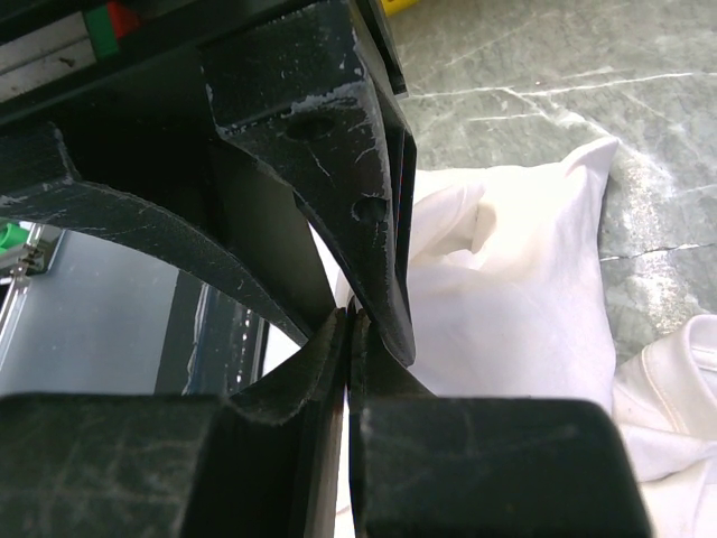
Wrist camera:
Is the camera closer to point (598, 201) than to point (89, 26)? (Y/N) N.
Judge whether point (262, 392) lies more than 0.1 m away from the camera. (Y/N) N.
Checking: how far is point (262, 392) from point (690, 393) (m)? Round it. 0.22 m.
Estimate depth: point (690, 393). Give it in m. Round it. 0.21 m.
